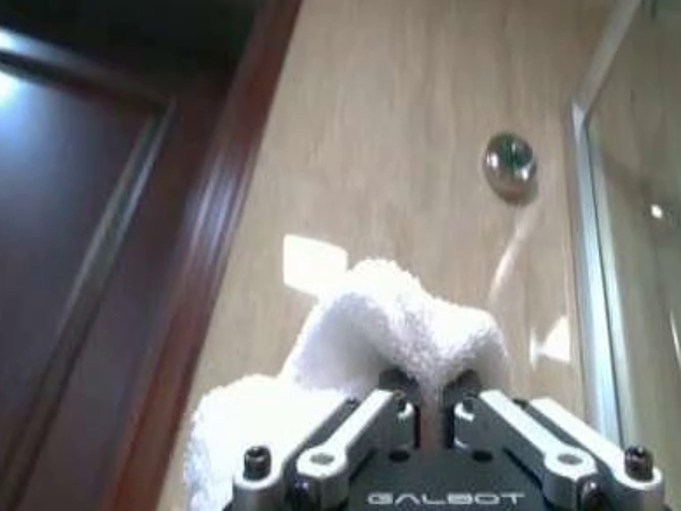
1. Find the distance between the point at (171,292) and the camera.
29.5 in
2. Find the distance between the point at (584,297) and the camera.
30.8 in
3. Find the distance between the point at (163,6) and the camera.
41.0 in
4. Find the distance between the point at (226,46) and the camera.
41.7 in
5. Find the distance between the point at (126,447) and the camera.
26.2 in
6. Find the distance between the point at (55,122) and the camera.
38.9 in
